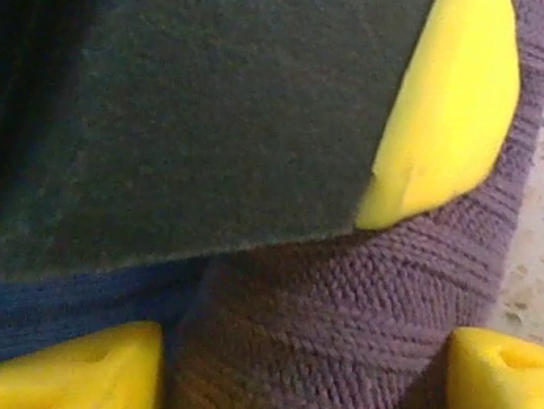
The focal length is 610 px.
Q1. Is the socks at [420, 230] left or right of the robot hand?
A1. right

